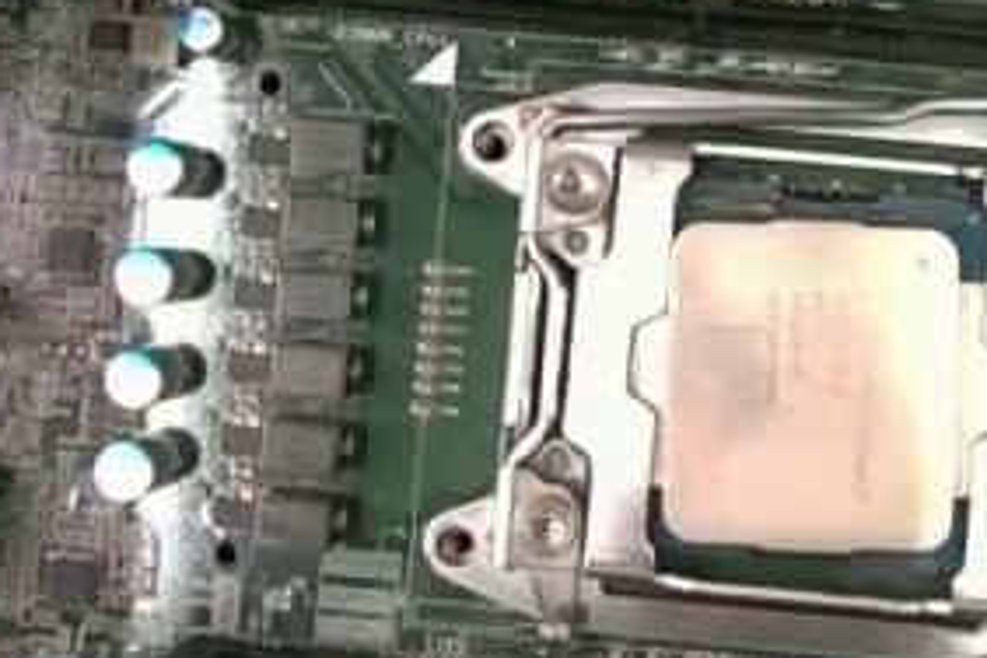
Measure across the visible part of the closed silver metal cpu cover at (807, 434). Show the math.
Actual span ~ 7.5 cm
Edge pixels: (790, 652), (835, 105)
Apparent span = sqrt((835 - 790)**2 + (652 - 105)**2) = 549 px
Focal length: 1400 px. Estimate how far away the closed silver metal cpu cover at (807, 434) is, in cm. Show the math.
Distance = focal length * actual span / apparent span = 1400 * 7.5 / 549 = 19.1 cm
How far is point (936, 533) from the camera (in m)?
0.182
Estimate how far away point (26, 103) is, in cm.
19.6
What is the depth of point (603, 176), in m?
0.187
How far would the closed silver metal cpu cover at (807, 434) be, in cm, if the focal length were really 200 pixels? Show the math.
Distance = focal length * actual span / apparent span = 200 * 7.5 / 549 = 2.7 cm
